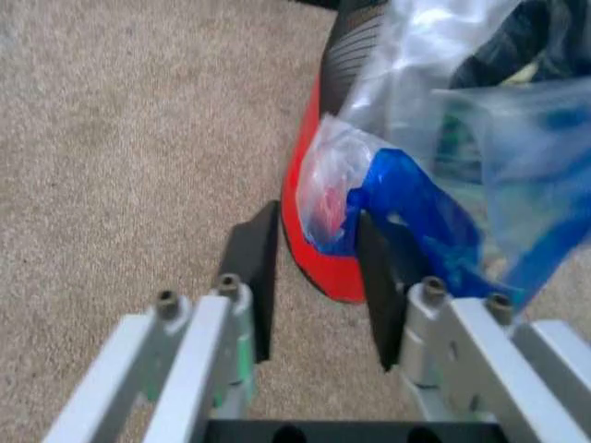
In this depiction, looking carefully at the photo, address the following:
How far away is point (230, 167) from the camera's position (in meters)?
0.378

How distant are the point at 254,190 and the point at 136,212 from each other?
13.6 centimetres

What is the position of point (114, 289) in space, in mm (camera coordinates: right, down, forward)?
(-184, 51, 305)

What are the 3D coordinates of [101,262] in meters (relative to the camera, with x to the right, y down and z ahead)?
(-0.200, 0.030, 0.307)

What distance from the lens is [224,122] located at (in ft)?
1.286

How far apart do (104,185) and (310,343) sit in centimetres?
26.7

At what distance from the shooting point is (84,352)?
0.930 ft

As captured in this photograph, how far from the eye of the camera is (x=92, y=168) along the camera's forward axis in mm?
328

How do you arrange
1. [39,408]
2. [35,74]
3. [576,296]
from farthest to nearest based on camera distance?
[576,296]
[35,74]
[39,408]

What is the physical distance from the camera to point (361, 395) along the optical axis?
0.350m

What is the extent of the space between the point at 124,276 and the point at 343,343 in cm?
25.2

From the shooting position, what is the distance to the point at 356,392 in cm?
34.9

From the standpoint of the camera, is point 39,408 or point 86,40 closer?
point 39,408

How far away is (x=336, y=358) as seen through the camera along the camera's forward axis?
1.159 ft

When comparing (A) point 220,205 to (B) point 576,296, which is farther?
(B) point 576,296

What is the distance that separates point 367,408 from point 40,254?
36.9 cm

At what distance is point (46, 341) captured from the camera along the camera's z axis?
0.276 metres

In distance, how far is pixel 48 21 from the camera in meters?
0.352

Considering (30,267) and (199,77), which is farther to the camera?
(199,77)

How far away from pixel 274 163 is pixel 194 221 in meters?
0.118

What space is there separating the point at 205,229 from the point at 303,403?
0.185 metres

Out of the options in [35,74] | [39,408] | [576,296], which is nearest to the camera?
[39,408]

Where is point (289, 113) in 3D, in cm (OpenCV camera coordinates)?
(-0.7, -11.8, 42.6)
